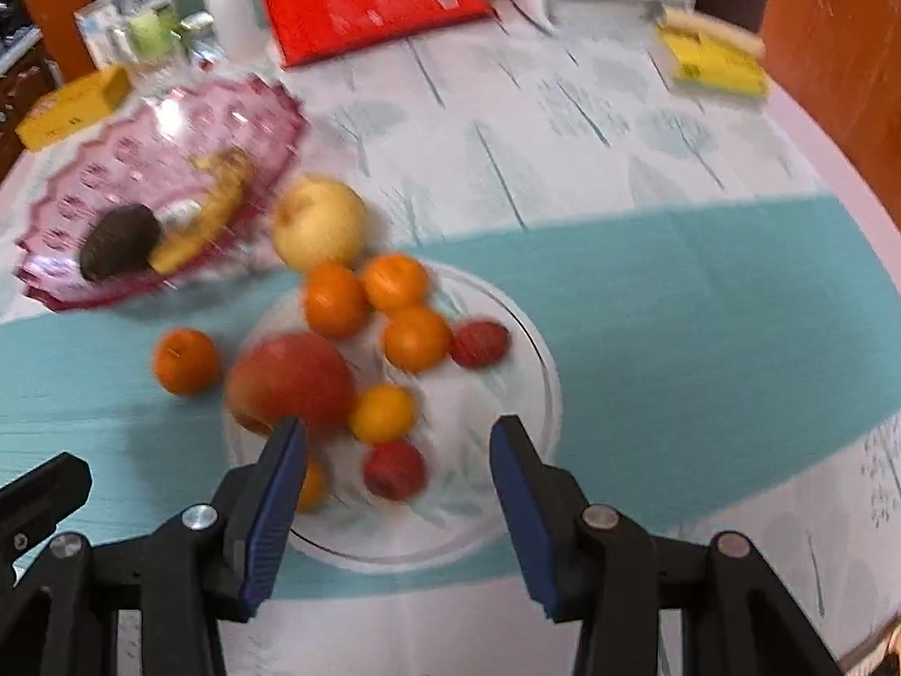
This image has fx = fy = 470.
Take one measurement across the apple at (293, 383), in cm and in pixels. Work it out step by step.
Physical size ≈ 7.0 cm
Endpoints: (226, 376), (356, 391)
Size in the image = √((356 - 226)² + (391 - 376)²) = 131 px
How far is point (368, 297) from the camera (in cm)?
29.3
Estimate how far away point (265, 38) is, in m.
0.60
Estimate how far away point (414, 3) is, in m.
0.50
